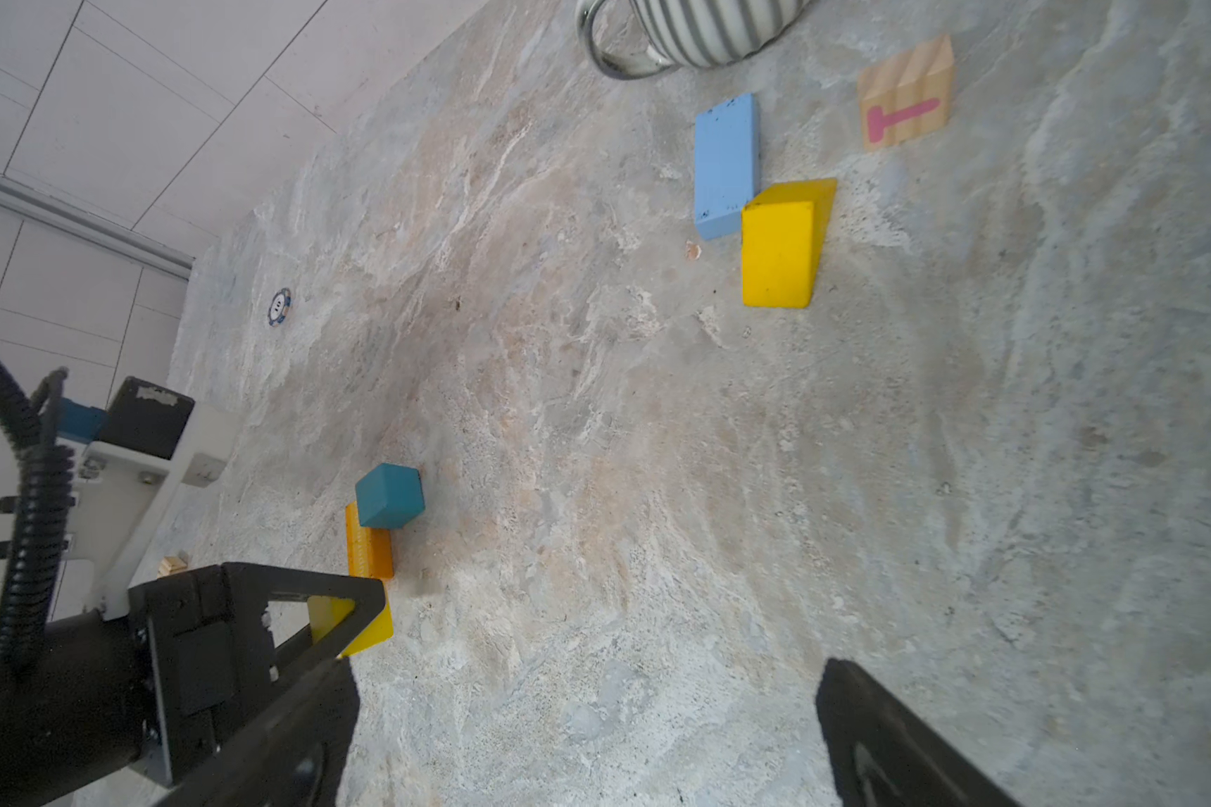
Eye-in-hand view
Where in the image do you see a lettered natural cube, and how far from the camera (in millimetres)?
<904, 98>, 183 mm
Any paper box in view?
No
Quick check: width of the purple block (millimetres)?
Can't see any purple block
